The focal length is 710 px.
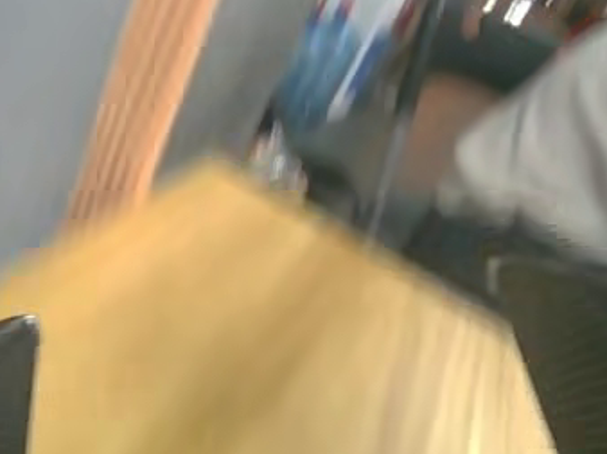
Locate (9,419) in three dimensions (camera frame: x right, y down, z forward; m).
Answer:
(-0.039, 0.026, 0.090)

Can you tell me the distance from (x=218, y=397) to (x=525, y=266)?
19.6 centimetres

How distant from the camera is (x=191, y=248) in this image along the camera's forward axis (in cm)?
37.1

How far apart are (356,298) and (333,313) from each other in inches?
1.13

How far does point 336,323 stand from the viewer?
14.74 inches

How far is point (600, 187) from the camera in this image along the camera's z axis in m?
0.969

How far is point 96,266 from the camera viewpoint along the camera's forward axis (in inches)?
12.51

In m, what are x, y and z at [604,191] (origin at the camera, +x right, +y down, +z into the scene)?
(0.387, -0.045, 0.969)

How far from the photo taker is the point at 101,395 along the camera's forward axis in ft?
0.826

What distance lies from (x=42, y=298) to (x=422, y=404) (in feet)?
0.612

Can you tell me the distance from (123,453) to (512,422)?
220 mm

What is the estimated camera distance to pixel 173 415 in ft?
0.861

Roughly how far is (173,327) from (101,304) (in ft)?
0.109

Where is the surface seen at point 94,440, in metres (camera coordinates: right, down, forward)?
(-0.071, 0.073, 0.233)

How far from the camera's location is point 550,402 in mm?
101

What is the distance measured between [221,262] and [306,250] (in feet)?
0.234

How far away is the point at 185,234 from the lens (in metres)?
0.380

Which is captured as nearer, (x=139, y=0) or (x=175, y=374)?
(x=175, y=374)

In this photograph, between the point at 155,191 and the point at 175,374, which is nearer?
the point at 175,374

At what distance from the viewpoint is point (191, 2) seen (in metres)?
0.402
